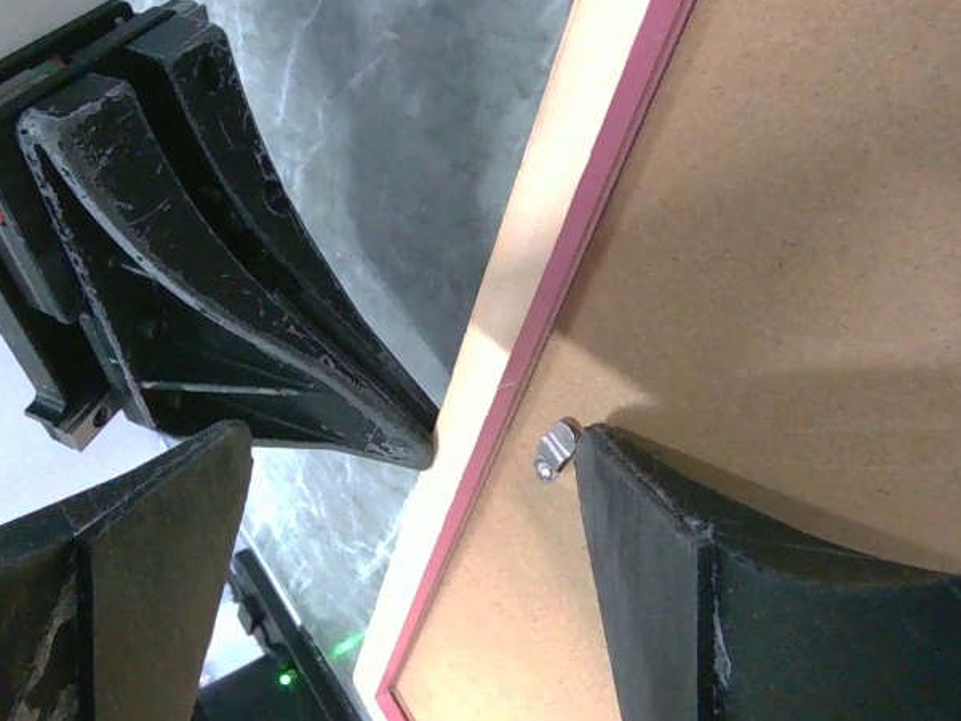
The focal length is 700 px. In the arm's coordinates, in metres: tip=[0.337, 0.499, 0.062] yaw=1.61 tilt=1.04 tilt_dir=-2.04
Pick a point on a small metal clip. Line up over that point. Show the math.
Small metal clip: pixel (554, 448)
Going straight down, the gripper lands at: (511, 401)
Offset right in the picture ≈ 0.010 m
Offset up in the picture ≈ -0.009 m
Picture right, in the arm's axes = (cos(yaw), sin(yaw)) = (cos(1.61), sin(1.61)) = (-0.039, 0.999)
Picture up, in the arm's axes = (-sin(yaw), cos(yaw)) = (-0.999, -0.039)
Move = offset right × picture right + offset up × picture up = 0.010 × (-0.039, 0.999) + (-0.009) × (-0.999, -0.039) = (0.009, 0.010) m
New position = tip + move = (0.337, 0.499) + (0.009, 0.010) = (0.346, 0.509) m
Length of the move = √(0.009² + 0.010²) = 0.013 m
Lined up before moving (within 0.02 m)? 0.013 < 0.02, so yes
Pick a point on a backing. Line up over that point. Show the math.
Backing: pixel (872, 207)
Going straight down, the gripper lands at: (511, 401)
Offset right in the picture ≈ 0.063 m
Offset up in the picture ≈ 0.058 m
Picture right, in the arm's axes = (cos(yaw), sin(yaw)) = (cos(1.61), sin(1.61)) = (-0.039, 0.999)
Picture up, in the arm's axes = (-sin(yaw), cos(yaw)) = (-0.999, -0.039)
Move = offset right × picture right + offset up × picture up = 0.063 × (-0.039, 0.999) + 0.058 × (-0.999, -0.039) = (-0.060, 0.061) m
New position = tip + move = (0.337, 0.499) + (-0.060, 0.061) = (0.277, 0.560) m
Length of the move = √((-0.060)² + 0.061²) = 0.086 m
Lined up before moving (within 0.02 m)? 0.086 ≥ 0.02, so no
